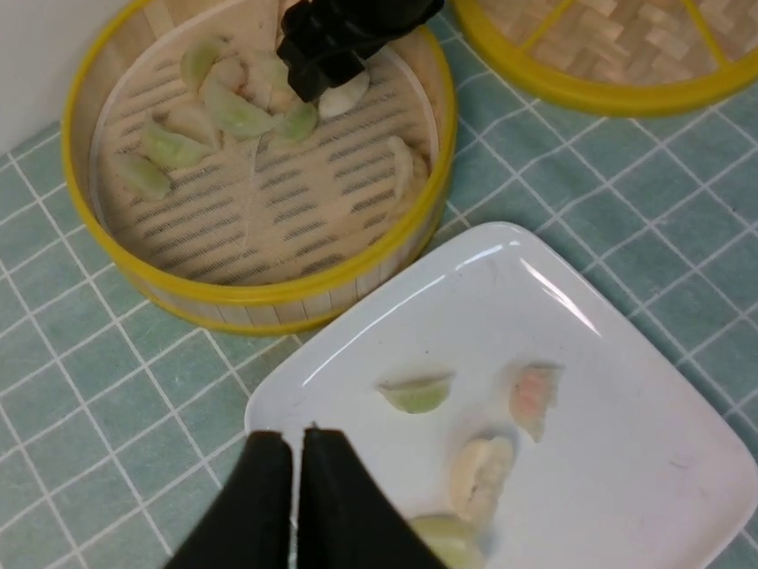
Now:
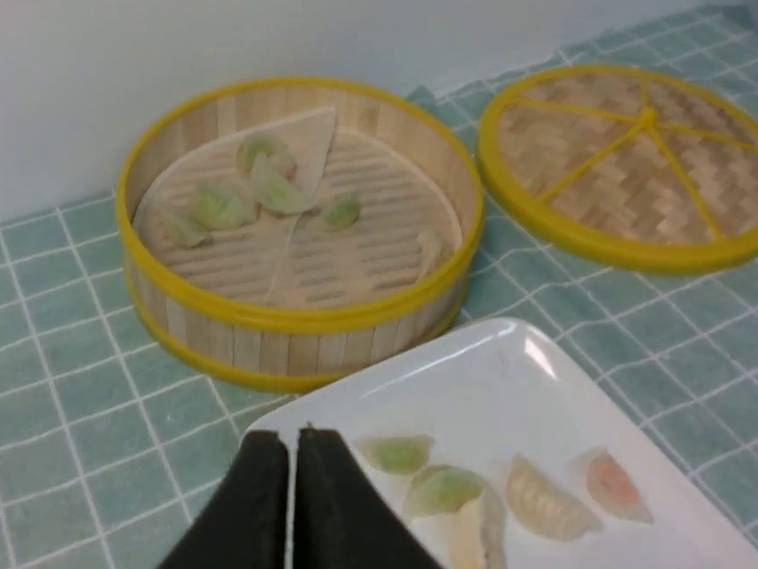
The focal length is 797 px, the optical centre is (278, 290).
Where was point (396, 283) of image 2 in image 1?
[376, 197]
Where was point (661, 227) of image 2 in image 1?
[657, 64]
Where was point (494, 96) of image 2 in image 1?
out of view
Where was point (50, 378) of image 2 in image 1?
[57, 357]
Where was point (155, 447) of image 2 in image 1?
[170, 413]
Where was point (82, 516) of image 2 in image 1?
[122, 490]
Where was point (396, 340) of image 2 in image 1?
[382, 274]
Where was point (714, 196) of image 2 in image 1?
[718, 10]
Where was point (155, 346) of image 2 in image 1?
[147, 304]
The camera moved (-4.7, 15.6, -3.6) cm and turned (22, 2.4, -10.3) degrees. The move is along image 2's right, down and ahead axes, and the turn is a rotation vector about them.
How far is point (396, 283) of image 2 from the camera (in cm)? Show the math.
Same point in image 1: (376, 197)
Lens distortion: small
Without the rotation = (376, 197) rotated by (-22, -2.4, 10.3) degrees = (332, 524)
Shift in y = 524 - 283 = 241 px
Pixels from centre = 524 - 290 = 234 px
Depth = (focal length · move down - pixels from centre · move ahead) / shift = (797 · 15.6 - 234 · (-3.6)) / 241 = (12433.2 - (-842.4)) / 241 = 13275.6 / 241 = 55.1 cm
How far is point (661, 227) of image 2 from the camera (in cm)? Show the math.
Same point in image 1: (657, 64)
Lens distortion: small
Without the rotation = (657, 64) rotated by (-22, -2.4, 10.3) degrees = (616, 441)
Shift in y = 441 - 227 = 214 px
Pixels from centre = 441 - 290 = 151 px
Depth = (focal length · move down - pixels from centre · move ahead) / shift = (797 · 15.6 - 151 · (-3.6)) / 214 = (12433.2 - (-543.6)) / 214 = 12976.8 / 214 = 60.6 cm
